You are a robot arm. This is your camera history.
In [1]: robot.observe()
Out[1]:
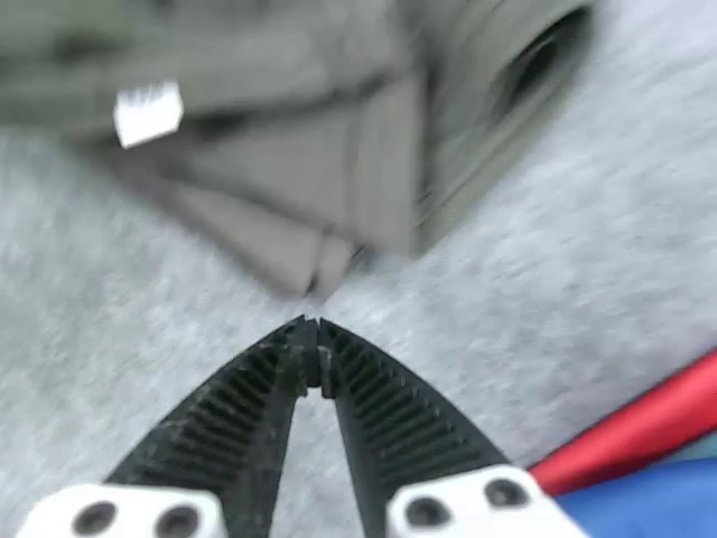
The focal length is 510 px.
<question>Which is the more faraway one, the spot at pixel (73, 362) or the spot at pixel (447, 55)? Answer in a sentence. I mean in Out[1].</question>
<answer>The more distant is the spot at pixel (73, 362).</answer>
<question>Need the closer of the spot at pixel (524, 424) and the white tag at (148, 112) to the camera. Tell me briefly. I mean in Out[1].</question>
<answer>Should be the white tag at (148, 112).</answer>
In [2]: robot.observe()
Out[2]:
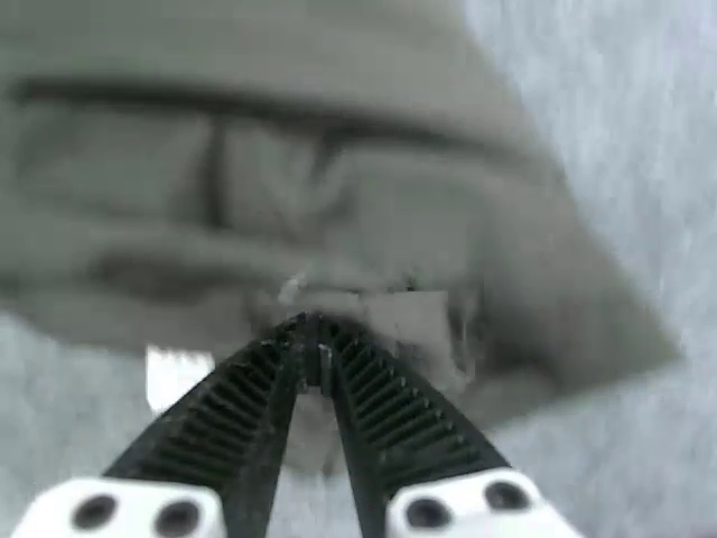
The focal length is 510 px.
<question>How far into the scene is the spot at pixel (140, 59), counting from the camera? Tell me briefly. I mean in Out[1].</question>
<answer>Estimated at 16.4 centimeters.</answer>
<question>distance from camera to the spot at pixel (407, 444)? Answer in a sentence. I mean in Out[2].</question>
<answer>I'd estimate 9.0 centimeters.</answer>
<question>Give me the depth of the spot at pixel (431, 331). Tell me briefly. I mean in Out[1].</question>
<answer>Depth: 21.1 centimeters.</answer>
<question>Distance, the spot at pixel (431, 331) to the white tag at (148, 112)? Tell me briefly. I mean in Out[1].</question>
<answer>Somewhere around 13.4 centimeters.</answer>
